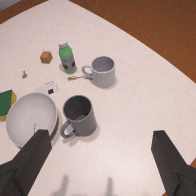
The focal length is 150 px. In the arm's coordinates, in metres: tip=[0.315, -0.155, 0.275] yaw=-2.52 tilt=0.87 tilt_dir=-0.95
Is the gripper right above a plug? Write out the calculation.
Plug: pixel (73, 77)
Spot straight below the gripper: (109, 171)
Error right in the picture ≈ -0.128 m
Error up in the picture ≈ 0.307 m
Picture right, in the arm's axes = (cos(yaw), sin(yaw)) = (cos(-2.52), sin(-2.52)) = (-0.813, -0.582)
Picture up, in the arm's axes = (-sin(yaw), cos(yaw)) = (0.582, -0.813)
Move = error right × picture right + error up × picture up = -0.128 × (-0.813, -0.582) + 0.307 × (0.582, -0.813) = (0.283, -0.175) m
Target = tip + move = (0.315, -0.155) + (0.283, -0.175) = (0.598, -0.330) m
Length of the move = √(0.283² + (-0.175)²) = 0.333 m
Lined up (within 0.02 m)? 0.333 ≥ 0.02, so no
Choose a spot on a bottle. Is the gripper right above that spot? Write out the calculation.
Bottle: pixel (66, 57)
Spot straight below the gripper: (109, 171)
Error right in the picture ≈ -0.140 m
Error up in the picture ≈ 0.334 m
Picture right, in the arm's axes = (cos(yaw), sin(yaw)) = (cos(-2.52), sin(-2.52)) = (-0.813, -0.582)
Picture up, in the arm's axes = (-sin(yaw), cos(yaw)) = (0.582, -0.813)
Move = error right × picture right + error up × picture up = -0.140 × (-0.813, -0.582) + 0.334 × (0.582, -0.813) = (0.308, -0.190) m
Target = tip + move = (0.315, -0.155) + (0.308, -0.190) = (0.623, -0.345) m
Length of the move = √(0.308² + (-0.190)²) = 0.362 m
Lined up (within 0.02 m)? 0.362 ≥ 0.02, so no
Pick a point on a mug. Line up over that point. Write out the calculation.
Mug: pixel (78, 112)
Spot straight below the gripper: (109, 171)
Error right in the picture ≈ -0.089 m
Error up in the picture ≈ 0.162 m
Picture right, in the arm's axes = (cos(yaw), sin(yaw)) = (cos(-2.52), sin(-2.52)) = (-0.813, -0.582)
Picture up, in the arm's axes = (-sin(yaw), cos(yaw)) = (0.582, -0.813)
Move = error right × picture right + error up × picture up = -0.089 × (-0.813, -0.582) + 0.162 × (0.582, -0.813) = (0.167, -0.080) m
Target = tip + move = (0.315, -0.155) + (0.167, -0.080) = (0.482, -0.235) m
Length of the move = √(0.167² + (-0.080)²) = 0.185 m
Lined up already (within 0.02 m)? 0.185 ≥ 0.02, so no
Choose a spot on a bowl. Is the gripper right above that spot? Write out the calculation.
Bowl: pixel (30, 115)
Spot straight below the gripper: (109, 171)
Error right in the picture ≈ -0.263 m
Error up in the picture ≈ 0.161 m
Picture right, in the arm's axes = (cos(yaw), sin(yaw)) = (cos(-2.52), sin(-2.52)) = (-0.813, -0.582)
Picture up, in the arm's axes = (-sin(yaw), cos(yaw)) = (0.582, -0.813)
Move = error right × picture right + error up × picture up = -0.263 × (-0.813, -0.582) + 0.161 × (0.582, -0.813) = (0.308, 0.022) m
Target = tip + move = (0.315, -0.155) + (0.308, 0.022) = (0.623, -0.133) m
Length of the move = √(0.308² + 0.022²) = 0.309 m
Lined up (within 0.02 m)? 0.309 ≥ 0.02, so no
